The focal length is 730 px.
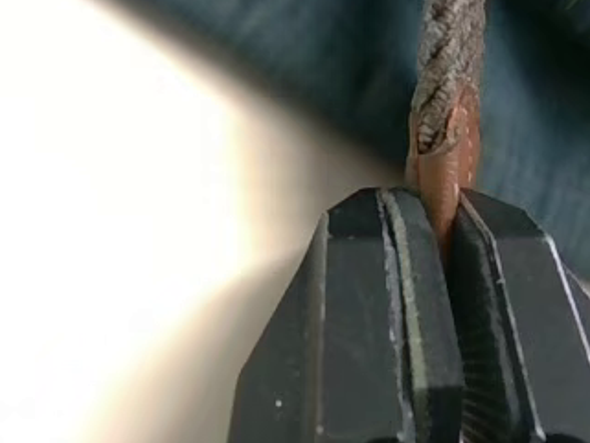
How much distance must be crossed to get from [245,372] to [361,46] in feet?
0.20

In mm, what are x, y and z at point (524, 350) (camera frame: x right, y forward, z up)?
(20, 62, -11)

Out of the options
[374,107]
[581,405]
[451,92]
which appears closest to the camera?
[581,405]

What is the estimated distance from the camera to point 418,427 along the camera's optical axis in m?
0.06

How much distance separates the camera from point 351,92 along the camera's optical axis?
10.9 centimetres

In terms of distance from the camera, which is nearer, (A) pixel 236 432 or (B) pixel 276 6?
(A) pixel 236 432

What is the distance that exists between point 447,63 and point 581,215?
0.06m

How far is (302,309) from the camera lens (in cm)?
6.9

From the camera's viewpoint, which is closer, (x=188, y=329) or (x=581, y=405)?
(x=581, y=405)

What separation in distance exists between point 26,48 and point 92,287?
1.24 inches

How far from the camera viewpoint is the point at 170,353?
0.09 m

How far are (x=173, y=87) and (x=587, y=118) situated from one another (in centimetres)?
8.0

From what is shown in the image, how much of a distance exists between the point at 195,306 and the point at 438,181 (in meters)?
0.04

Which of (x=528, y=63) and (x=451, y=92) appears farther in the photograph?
(x=528, y=63)

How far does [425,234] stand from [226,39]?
47 millimetres

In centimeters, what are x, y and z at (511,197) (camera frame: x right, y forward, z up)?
(3.6, 11.7, 0.4)

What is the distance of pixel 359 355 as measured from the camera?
6.1cm

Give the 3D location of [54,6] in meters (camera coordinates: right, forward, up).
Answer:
(-0.031, 0.097, 0.028)

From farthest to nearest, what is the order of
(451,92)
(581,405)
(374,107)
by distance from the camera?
(374,107) > (451,92) > (581,405)

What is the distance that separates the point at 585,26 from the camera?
129 millimetres

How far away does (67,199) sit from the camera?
0.302 feet

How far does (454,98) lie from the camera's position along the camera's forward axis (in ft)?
0.26

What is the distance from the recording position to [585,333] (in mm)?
64
